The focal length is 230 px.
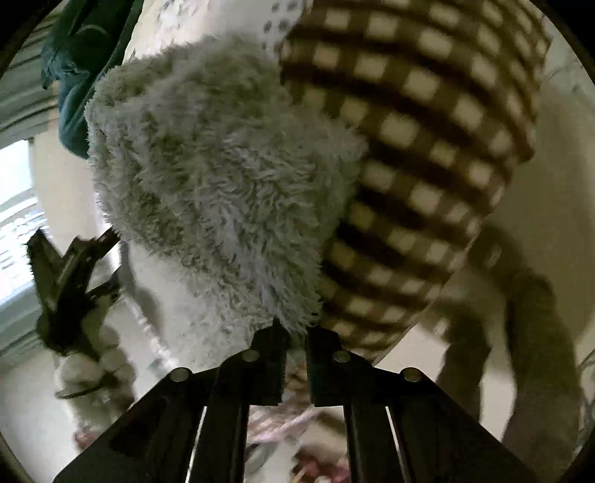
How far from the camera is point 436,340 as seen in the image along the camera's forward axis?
0.637 meters

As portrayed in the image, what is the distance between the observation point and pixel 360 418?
1.82 inches

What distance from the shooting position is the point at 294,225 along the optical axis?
0.084 m

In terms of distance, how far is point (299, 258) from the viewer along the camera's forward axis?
88 millimetres

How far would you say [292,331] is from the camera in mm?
96

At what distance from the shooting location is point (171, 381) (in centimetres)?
5.8

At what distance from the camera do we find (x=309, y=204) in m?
0.081
